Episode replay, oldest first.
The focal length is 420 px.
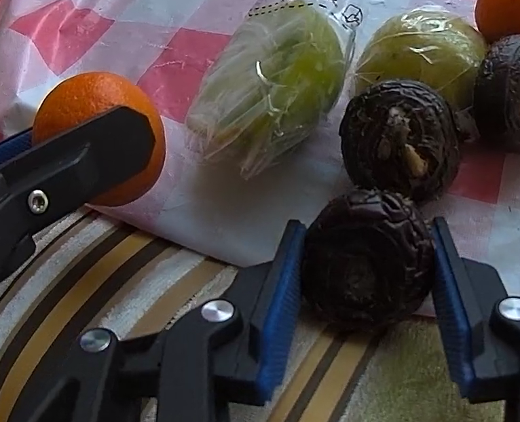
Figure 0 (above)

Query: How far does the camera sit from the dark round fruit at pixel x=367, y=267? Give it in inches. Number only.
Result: 4.0
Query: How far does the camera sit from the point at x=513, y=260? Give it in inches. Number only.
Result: 4.5
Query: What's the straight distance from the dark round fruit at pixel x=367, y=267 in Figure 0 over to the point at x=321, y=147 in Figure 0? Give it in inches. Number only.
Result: 2.5
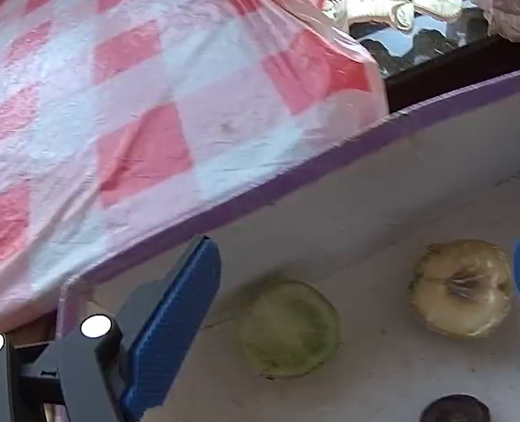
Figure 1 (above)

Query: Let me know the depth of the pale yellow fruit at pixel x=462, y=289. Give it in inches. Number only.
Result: 8.6
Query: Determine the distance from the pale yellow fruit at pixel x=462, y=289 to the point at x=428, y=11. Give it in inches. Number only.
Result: 40.4
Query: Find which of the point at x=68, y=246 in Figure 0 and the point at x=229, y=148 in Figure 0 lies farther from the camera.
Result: point at x=68, y=246 in Figure 0
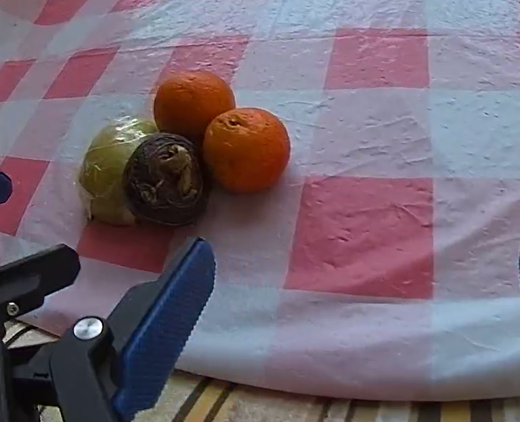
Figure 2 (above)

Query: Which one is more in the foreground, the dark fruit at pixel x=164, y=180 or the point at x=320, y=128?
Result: dark fruit at pixel x=164, y=180
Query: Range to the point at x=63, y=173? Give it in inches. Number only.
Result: 9.4
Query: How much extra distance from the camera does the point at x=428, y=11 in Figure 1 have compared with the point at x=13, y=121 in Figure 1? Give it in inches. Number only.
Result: 27.4
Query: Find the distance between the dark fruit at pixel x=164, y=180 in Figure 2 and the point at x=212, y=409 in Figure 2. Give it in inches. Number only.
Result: 3.6
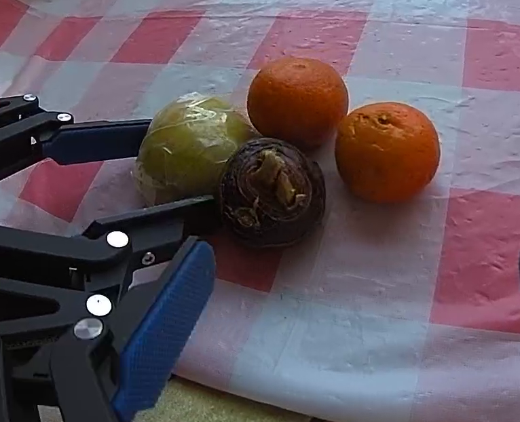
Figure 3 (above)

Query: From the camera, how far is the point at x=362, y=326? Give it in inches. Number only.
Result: 5.3
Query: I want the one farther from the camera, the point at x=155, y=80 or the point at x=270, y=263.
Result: point at x=155, y=80
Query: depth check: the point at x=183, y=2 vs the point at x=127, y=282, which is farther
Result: point at x=183, y=2
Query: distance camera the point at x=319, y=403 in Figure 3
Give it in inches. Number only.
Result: 4.9
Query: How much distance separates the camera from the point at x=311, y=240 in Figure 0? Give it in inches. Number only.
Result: 4.3
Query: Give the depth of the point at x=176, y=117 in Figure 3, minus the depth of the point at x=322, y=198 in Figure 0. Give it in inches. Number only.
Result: 0.9
